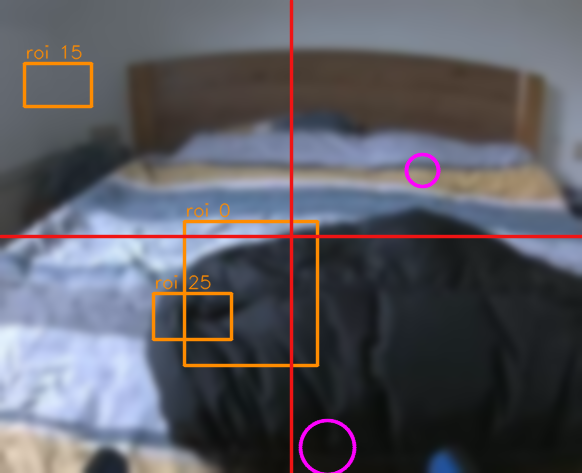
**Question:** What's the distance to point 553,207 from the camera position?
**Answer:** 52.8 in.

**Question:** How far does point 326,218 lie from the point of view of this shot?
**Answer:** 42.5 in.

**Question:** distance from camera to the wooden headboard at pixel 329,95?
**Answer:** 71.1 in.

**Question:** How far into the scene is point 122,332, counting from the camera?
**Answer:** 22.9 in.

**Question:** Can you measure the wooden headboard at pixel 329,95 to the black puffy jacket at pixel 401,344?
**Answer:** 64.2 in.

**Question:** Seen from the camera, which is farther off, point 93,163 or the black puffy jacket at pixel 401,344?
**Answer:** Point 93,163.

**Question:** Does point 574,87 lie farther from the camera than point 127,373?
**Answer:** Yes.

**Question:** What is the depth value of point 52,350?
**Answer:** 21.1 in.

